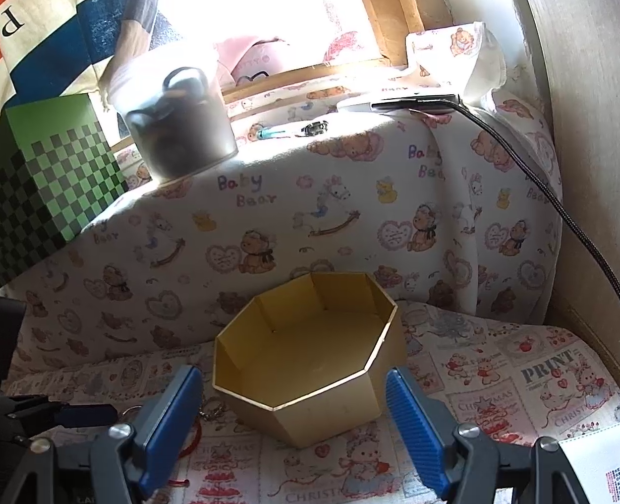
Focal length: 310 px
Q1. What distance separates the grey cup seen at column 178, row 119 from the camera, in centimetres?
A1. Roughly 19.2 centimetres from the viewpoint.

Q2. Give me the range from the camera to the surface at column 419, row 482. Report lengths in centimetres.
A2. The depth is 11.5 centimetres.

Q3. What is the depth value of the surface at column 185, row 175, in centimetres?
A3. Somewhere near 21.1 centimetres.

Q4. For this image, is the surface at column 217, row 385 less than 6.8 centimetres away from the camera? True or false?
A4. False.

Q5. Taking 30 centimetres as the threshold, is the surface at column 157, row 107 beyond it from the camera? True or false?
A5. False.

